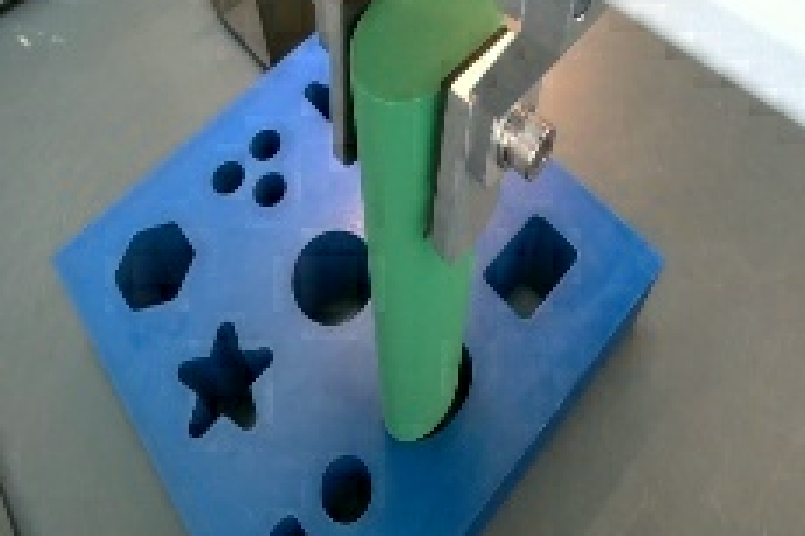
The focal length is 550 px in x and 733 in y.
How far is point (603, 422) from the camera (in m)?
0.29
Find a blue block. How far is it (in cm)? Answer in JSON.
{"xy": [320, 534], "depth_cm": 22.8}
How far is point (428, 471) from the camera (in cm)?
23.6
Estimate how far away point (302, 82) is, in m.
0.34
